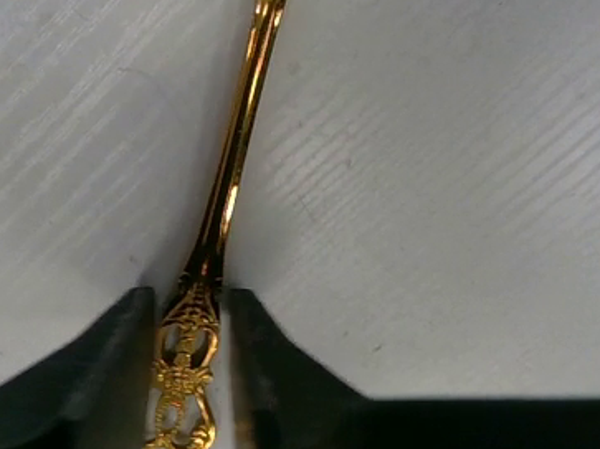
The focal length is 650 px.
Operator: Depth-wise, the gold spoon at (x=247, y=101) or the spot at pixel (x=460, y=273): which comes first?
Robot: The gold spoon at (x=247, y=101)
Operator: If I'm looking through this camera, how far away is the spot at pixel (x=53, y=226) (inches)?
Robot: 5.2 in
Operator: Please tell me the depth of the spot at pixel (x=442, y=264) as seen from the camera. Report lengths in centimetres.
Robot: 15.5 cm
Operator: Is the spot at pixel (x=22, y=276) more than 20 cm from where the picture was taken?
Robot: No
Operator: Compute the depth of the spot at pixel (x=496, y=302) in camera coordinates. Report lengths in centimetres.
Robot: 16.3 cm
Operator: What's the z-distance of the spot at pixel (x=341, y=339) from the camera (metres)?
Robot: 0.160 m
